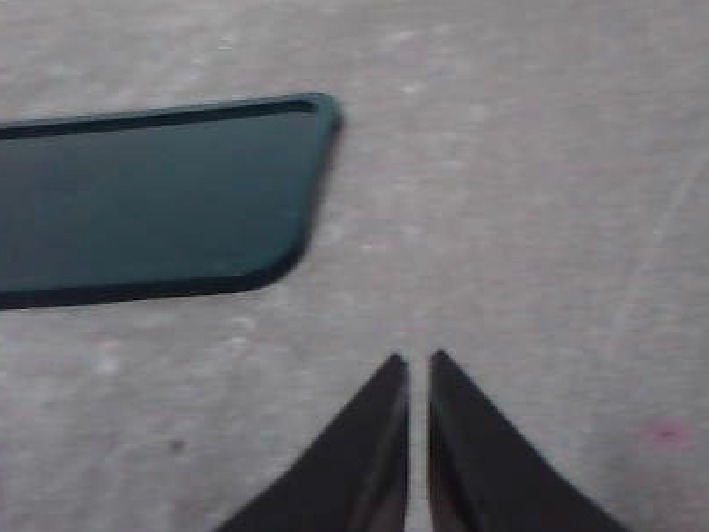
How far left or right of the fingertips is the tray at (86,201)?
left 16.7 centimeters
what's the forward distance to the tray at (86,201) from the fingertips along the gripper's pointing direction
27.0 centimeters
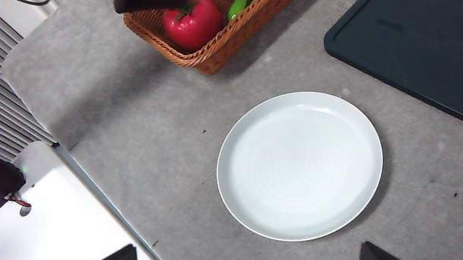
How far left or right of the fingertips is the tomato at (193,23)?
left 7.6 centimeters
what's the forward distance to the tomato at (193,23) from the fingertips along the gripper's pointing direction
41.5 centimeters
